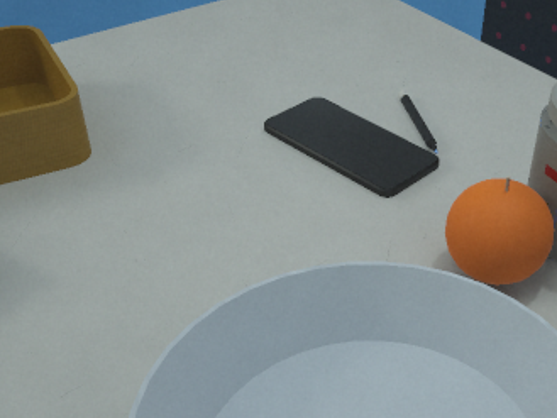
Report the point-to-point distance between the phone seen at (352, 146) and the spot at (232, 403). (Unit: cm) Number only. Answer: 27.0
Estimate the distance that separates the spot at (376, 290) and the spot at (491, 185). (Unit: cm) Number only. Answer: 10.5
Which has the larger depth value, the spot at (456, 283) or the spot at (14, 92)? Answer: spot at (14, 92)
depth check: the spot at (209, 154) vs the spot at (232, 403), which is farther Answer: spot at (209, 154)
